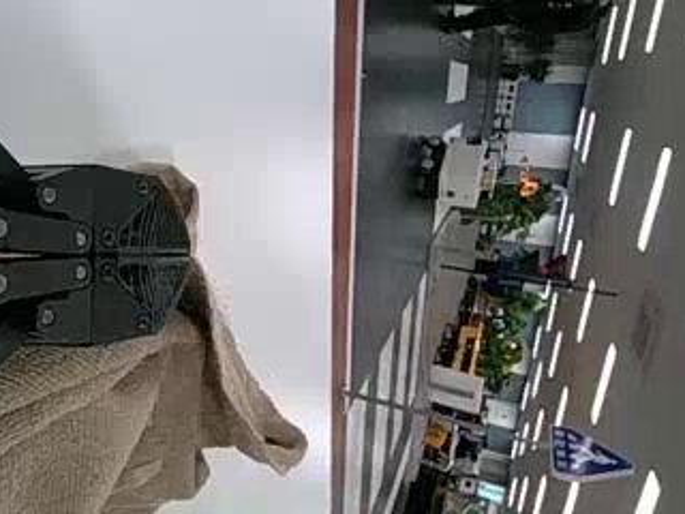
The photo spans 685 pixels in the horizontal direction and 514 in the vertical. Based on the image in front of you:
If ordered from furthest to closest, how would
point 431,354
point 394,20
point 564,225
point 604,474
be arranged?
point 564,225, point 431,354, point 394,20, point 604,474

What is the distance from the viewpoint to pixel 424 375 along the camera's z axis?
7.68 meters

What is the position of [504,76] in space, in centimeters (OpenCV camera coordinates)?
(463.5, -519.7, 1319.5)

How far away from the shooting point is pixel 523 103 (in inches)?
528.15

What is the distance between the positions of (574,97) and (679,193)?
9.47 meters

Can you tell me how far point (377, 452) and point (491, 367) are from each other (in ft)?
17.53

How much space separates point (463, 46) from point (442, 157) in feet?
9.02

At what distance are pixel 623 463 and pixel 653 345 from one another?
2409mm

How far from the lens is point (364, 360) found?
4.17 metres

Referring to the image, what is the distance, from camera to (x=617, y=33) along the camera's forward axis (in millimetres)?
9537

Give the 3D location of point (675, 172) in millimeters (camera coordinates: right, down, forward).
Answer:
(3655, -930, 5021)

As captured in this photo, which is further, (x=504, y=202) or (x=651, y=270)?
(x=504, y=202)

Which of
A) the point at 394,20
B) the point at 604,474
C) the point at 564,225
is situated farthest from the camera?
the point at 564,225

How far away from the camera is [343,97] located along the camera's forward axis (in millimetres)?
2783

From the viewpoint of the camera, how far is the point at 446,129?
21.649ft

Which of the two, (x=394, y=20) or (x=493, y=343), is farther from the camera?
(x=493, y=343)

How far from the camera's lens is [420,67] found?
454.8 cm

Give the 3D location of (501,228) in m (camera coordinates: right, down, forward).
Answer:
(2.958, -0.539, 8.581)

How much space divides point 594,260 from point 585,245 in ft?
3.67

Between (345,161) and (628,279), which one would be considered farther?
(628,279)

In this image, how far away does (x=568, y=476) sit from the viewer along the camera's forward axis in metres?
2.87

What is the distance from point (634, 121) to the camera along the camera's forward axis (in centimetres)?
707.3

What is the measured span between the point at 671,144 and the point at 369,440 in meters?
4.81
